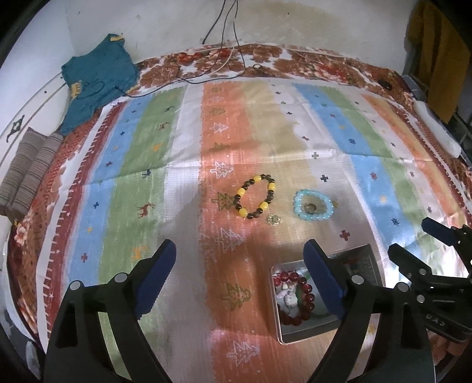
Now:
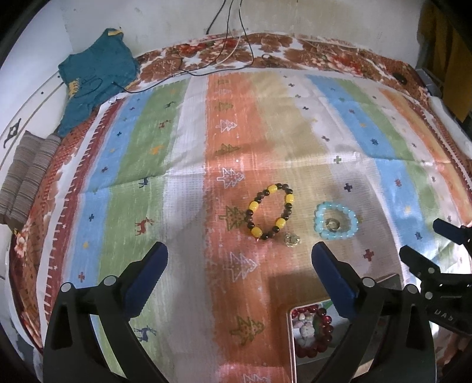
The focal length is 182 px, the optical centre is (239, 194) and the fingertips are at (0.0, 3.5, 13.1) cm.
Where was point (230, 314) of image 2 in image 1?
[220, 281]
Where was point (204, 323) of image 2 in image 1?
[197, 289]
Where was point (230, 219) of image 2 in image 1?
[221, 202]
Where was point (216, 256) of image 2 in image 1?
[208, 231]
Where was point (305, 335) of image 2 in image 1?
[289, 304]
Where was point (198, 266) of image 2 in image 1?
[193, 240]
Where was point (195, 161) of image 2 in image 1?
[192, 156]
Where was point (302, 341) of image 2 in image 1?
[287, 309]
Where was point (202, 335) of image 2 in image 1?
[195, 300]
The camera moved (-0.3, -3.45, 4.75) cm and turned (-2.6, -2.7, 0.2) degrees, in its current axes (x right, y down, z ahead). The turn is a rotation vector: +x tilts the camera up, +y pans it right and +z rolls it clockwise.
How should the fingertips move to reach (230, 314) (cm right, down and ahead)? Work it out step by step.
In image 1: (220, 281)
Lens distortion: too large to triangulate
Estimated depth ≈ 17.6 cm
Right of the camera ≈ -1.0 cm
Down from the camera ≈ 13.9 cm
Offset = (right, down, depth) − fingertips = (-1.0, 13.9, 17.6) − (0.0, 3.5, 13.1) = (-1.0, 10.4, 4.5) cm
If I closed now, would that point be between the fingertips? no
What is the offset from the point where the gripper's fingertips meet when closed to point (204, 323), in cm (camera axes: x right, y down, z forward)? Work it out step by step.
In image 1: (197, 289)
Lens distortion: too large to triangulate
Estimated depth ≈ 17.0 cm
Right of the camera ≈ -4.0 cm
Down from the camera ≈ 15.0 cm
Offset = (right, down, depth) − fingertips = (-4.0, 15.0, 17.0) − (0.0, 3.5, 13.1) = (-4.0, 11.5, 3.9) cm
If I closed now, would that point be between the fingertips? no
